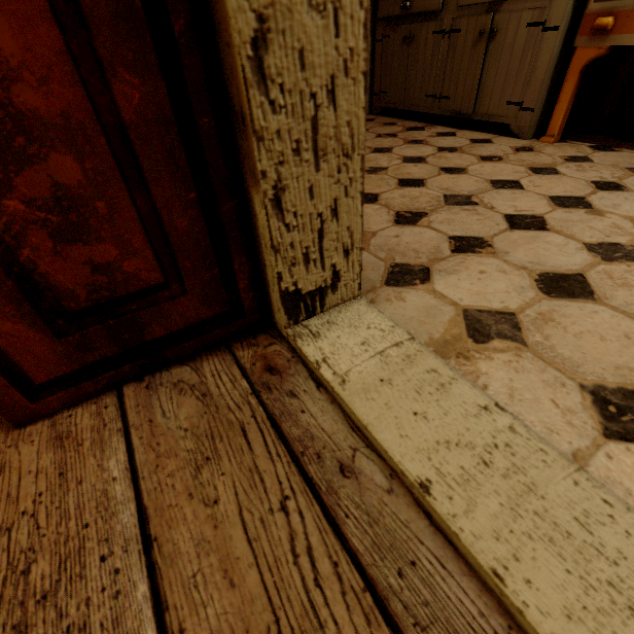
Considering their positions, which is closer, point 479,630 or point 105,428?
point 479,630

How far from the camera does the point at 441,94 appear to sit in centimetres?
234

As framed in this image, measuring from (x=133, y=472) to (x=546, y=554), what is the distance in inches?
24.4

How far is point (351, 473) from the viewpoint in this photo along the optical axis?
54 cm

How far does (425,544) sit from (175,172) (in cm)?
69

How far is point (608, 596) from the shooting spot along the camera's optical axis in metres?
0.39

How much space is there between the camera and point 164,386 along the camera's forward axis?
0.70 meters

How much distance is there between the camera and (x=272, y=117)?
0.51m

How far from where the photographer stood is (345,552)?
1.51ft

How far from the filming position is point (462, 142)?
2.05 m

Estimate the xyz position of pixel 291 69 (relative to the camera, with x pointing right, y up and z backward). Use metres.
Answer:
(-0.04, 0.37, -0.49)

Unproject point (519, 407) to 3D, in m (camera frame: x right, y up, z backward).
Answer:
(0.37, -0.17, -0.62)

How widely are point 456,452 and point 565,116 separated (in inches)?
86.6

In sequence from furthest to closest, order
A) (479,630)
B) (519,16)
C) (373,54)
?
1. (373,54)
2. (519,16)
3. (479,630)

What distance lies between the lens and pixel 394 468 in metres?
0.53

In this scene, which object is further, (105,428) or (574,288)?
(574,288)

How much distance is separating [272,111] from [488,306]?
2.20 feet

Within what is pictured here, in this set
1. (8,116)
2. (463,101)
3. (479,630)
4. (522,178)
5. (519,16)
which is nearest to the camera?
(479,630)

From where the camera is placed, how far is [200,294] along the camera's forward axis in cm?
70

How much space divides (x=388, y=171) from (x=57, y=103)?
5.05 ft

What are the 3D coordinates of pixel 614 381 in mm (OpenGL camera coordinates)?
(578, -125, -647)

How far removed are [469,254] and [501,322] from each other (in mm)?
323

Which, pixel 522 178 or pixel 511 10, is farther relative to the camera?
pixel 511 10
